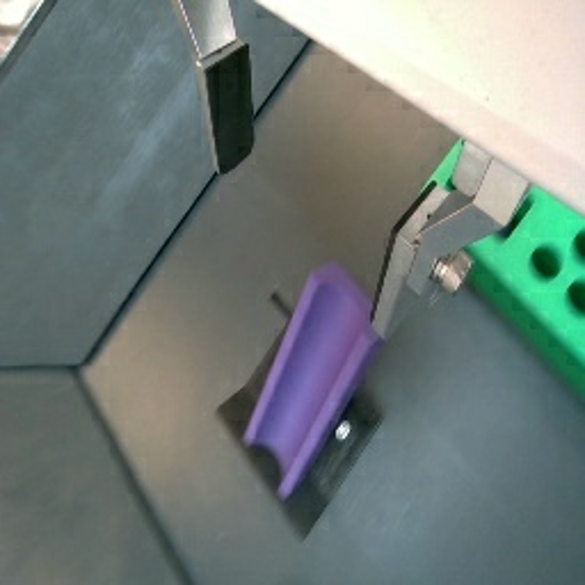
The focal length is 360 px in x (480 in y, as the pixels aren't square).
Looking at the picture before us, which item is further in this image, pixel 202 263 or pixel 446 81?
pixel 202 263

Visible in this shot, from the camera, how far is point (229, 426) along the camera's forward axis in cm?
34.2

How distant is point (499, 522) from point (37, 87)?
1.781 feet

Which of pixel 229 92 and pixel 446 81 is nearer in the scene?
pixel 446 81

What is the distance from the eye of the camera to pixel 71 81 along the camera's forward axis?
1.237 ft

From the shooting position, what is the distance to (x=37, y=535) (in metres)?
0.340

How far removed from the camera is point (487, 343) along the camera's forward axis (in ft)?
1.077

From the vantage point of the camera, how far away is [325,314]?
0.272m

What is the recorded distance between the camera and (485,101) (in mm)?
72

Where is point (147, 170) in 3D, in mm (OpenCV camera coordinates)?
(-162, -107, 414)

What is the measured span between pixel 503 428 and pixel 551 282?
0.103m

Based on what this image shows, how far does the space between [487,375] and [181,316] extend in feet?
1.063

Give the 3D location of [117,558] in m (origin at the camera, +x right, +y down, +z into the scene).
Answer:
(-0.166, 0.197, 0.348)

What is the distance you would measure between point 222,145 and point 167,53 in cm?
30.9

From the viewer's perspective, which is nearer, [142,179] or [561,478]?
[561,478]

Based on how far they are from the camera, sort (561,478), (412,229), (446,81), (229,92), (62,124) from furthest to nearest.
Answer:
1. (62,124)
2. (561,478)
3. (229,92)
4. (412,229)
5. (446,81)

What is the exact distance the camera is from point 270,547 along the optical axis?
0.346m

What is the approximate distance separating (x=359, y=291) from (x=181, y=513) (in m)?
0.264

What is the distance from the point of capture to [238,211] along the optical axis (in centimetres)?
42.5

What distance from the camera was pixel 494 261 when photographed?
0.294m

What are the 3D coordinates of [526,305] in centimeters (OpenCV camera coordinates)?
(19.3, 0.8, 28.4)

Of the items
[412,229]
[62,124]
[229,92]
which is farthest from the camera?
[62,124]

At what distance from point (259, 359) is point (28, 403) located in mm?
270
